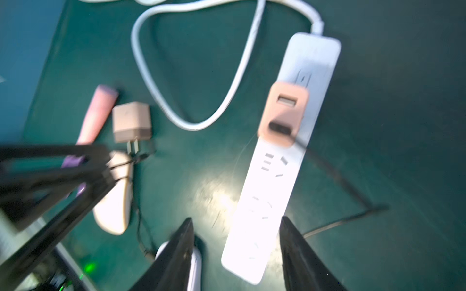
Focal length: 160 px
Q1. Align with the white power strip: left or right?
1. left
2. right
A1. 2.

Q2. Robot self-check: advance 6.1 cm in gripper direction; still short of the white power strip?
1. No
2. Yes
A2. 2.

